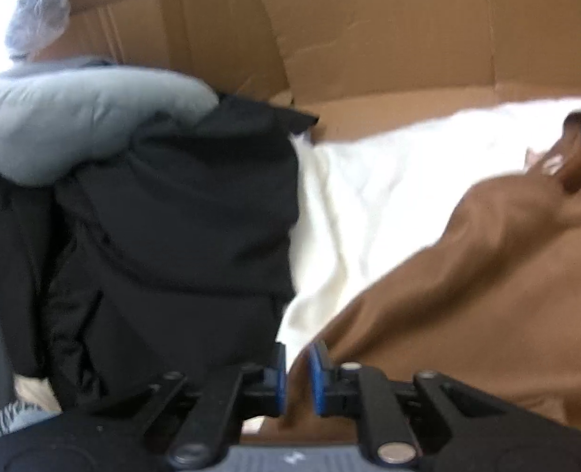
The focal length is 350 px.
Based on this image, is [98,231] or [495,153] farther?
[495,153]

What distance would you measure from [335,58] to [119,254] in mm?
382

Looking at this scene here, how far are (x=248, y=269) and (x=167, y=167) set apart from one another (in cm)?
8.2

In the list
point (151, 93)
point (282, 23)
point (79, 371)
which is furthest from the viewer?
point (282, 23)

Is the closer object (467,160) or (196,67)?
(467,160)

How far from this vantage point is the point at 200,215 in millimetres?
199

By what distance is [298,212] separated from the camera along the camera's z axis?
0.227m

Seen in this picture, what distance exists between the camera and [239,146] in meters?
0.221

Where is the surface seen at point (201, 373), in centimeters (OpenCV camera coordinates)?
(-4.6, 7.1, 16.8)

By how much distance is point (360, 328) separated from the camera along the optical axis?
143 millimetres

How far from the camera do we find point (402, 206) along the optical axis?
245mm

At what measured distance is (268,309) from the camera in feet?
0.619

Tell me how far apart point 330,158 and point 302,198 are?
66 millimetres

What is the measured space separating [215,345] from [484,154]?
25.4cm

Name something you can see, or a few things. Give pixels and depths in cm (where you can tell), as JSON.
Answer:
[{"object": "grey cushion", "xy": [76, 119], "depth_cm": 19.1}, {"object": "brown shirt", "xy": [509, 275]}, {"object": "white sheet", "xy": [373, 198], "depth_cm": 25.3}]

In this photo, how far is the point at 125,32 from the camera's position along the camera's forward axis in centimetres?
36.0

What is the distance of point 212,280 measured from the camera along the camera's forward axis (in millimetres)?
186

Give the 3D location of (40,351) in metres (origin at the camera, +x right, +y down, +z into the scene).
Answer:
(-0.166, 0.072, 0.178)
